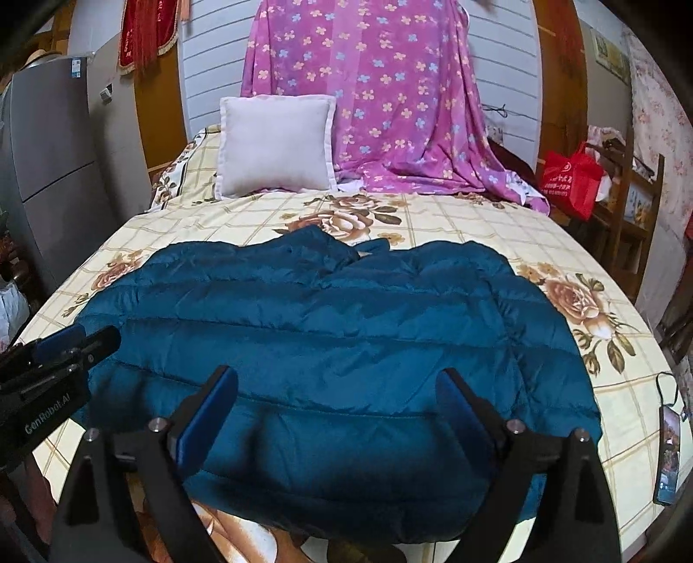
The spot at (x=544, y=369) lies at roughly 14.4 centimeters from the camera.
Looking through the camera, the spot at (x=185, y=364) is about 16.8 centimeters away.
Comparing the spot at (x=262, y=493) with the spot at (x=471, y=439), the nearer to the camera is the spot at (x=471, y=439).
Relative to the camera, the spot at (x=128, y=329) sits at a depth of 20.9 centimeters.
